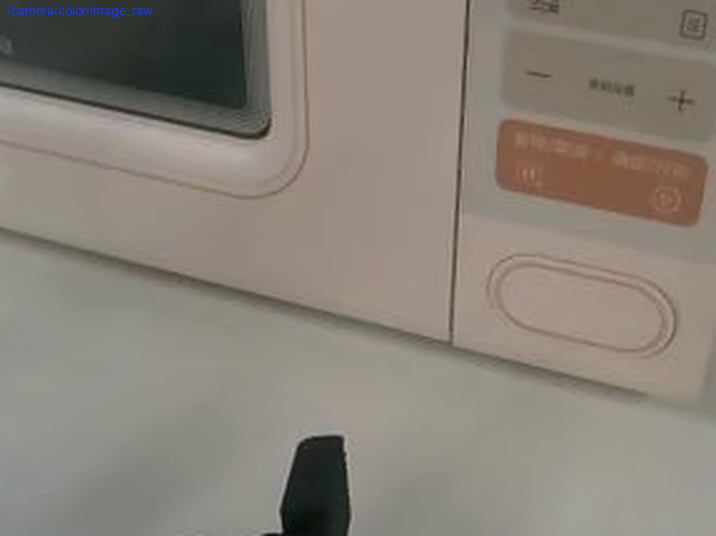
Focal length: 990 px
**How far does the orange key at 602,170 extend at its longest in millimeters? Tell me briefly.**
Roughly 59 mm at its longest.

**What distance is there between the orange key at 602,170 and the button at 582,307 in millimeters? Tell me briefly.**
About 49 mm apart.

